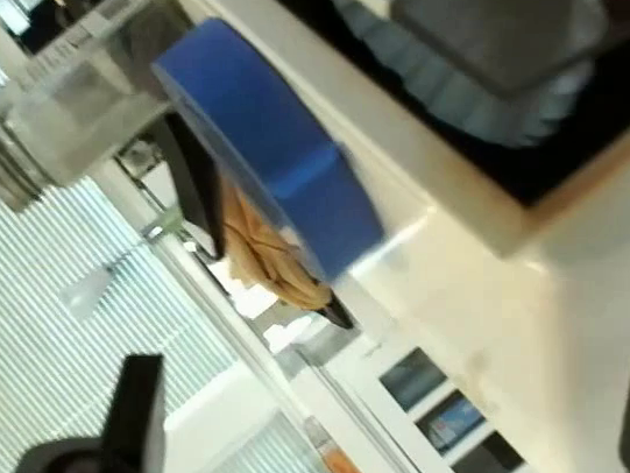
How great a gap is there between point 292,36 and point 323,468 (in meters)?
2.151

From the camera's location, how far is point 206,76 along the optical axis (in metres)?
0.280

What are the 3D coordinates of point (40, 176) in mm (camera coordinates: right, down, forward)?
(-110, -24, 336)

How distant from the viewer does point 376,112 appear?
0.847ft

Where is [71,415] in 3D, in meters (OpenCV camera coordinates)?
(-0.683, 0.501, 2.315)

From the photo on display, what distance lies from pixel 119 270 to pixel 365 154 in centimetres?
212.9

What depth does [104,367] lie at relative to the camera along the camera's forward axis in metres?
2.315

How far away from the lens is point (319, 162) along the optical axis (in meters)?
0.272

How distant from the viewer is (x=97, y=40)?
0.330m

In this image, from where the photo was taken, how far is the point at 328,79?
266 millimetres

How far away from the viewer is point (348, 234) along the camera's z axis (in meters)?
0.300

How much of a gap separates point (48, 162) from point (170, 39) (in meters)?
0.070

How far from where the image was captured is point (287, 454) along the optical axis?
230.1cm

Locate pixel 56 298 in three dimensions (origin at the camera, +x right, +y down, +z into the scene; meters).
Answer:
(-0.717, 0.172, 2.303)

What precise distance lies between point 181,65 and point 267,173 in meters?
0.051

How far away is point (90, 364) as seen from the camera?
2.312m
